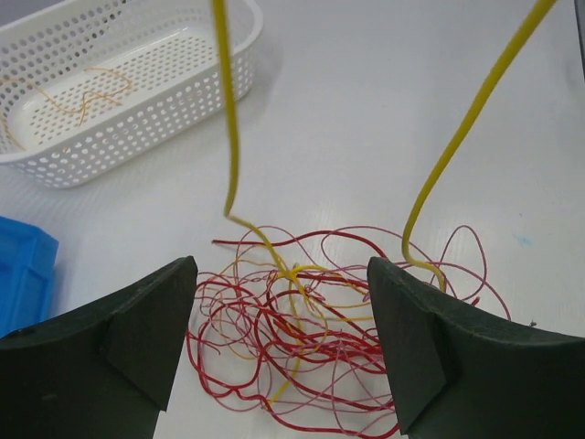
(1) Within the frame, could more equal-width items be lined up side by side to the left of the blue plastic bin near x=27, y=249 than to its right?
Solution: no
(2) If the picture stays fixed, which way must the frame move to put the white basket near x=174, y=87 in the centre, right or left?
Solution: left
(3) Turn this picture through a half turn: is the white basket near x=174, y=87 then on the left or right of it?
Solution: right
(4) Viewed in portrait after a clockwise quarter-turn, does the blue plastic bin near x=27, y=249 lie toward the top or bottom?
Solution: top
